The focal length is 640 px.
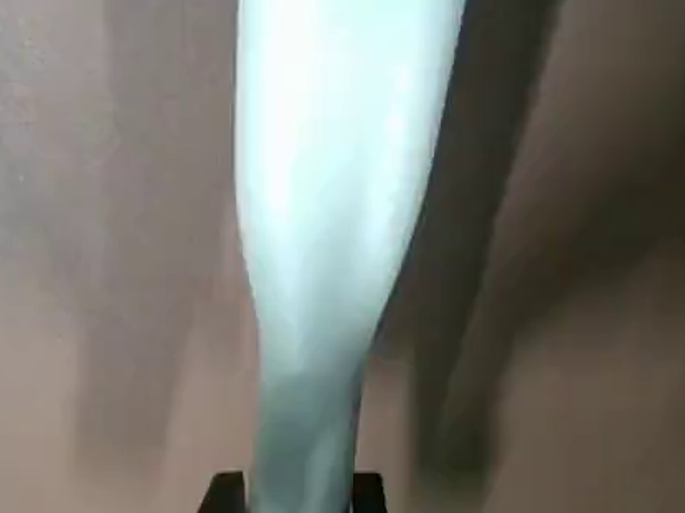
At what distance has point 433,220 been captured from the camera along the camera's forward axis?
184 millimetres

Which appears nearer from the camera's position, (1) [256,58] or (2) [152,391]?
(1) [256,58]

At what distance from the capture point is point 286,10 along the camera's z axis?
0.11 m

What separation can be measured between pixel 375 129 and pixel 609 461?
172mm

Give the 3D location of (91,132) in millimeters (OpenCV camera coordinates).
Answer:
(-67, -33, 170)

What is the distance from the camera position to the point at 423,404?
213mm

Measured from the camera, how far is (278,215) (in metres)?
0.12

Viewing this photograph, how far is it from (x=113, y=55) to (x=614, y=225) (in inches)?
5.73

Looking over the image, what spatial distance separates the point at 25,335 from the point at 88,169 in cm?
6.0

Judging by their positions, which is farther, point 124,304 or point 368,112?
point 124,304

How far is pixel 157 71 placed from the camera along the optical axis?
0.537 ft

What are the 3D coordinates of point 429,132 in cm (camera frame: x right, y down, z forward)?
(1.7, -2.3, 12.2)

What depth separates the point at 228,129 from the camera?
170mm

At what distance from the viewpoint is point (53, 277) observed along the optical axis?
187 mm

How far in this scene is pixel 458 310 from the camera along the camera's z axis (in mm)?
198

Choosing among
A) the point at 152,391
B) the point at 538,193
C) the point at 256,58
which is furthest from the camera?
the point at 152,391

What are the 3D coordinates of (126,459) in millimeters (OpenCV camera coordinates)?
(-75, 70, 218)

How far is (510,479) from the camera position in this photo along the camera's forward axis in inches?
9.00

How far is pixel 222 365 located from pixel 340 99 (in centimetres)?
11.5

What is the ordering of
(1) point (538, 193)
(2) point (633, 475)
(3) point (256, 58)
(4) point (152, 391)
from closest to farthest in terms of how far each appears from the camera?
1. (3) point (256, 58)
2. (1) point (538, 193)
3. (4) point (152, 391)
4. (2) point (633, 475)

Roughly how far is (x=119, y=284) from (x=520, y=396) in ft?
0.44

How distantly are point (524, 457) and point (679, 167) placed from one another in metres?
0.11

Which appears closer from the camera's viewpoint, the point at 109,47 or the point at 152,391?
the point at 109,47
